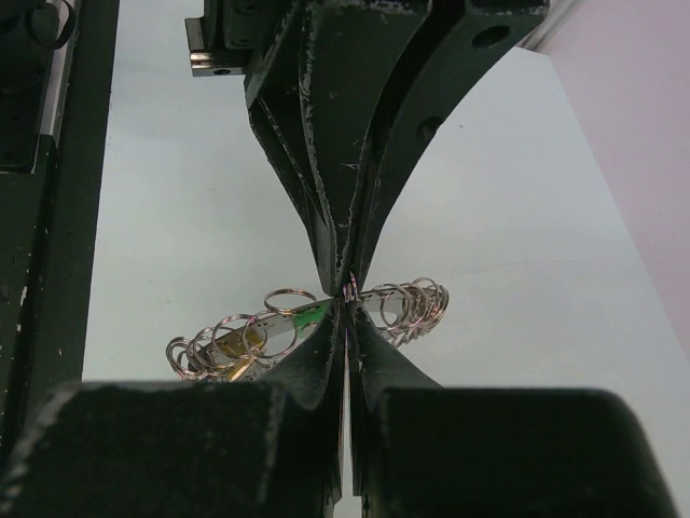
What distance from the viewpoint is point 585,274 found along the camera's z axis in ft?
1.807

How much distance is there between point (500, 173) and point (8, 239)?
54.5 centimetres

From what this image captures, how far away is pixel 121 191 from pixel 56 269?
0.281 feet

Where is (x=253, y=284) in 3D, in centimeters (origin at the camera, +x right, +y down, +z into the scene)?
(-8.7, 2.0, 38.3)

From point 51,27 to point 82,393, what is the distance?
50.0 centimetres

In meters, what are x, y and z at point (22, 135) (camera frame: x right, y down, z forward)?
(-0.282, -0.109, 0.358)

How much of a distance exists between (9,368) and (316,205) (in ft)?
0.928

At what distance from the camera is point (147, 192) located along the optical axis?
15.09 inches

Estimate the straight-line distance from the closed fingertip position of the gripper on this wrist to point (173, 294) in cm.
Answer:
25.3

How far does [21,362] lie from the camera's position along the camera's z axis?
0.298 meters

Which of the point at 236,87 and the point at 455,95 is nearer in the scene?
the point at 455,95

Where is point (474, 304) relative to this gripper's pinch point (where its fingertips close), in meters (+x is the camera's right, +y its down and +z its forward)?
(0.139, 0.030, 0.314)

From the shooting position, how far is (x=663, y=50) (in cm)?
58.2

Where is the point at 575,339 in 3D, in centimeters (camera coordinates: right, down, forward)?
(26.7, 9.2, 49.6)

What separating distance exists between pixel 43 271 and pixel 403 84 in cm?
34.3

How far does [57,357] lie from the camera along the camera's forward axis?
1.010ft

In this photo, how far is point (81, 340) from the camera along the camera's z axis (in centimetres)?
31.8

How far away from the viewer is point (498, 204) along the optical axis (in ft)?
1.795

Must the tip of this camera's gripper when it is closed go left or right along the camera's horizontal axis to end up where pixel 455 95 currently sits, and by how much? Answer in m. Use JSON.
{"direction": "right", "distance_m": 0.030}

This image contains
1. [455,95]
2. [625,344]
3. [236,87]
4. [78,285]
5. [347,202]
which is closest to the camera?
[455,95]

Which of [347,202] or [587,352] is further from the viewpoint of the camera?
[587,352]

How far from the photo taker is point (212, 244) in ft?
1.261

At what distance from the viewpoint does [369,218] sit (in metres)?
0.145

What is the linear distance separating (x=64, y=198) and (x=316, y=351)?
36.6 centimetres

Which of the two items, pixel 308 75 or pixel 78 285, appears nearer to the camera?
pixel 308 75

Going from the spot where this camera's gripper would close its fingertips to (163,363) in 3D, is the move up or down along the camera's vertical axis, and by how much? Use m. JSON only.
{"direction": "down", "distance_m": 0.063}

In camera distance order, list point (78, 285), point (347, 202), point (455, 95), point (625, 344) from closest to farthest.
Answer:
point (455, 95)
point (347, 202)
point (78, 285)
point (625, 344)
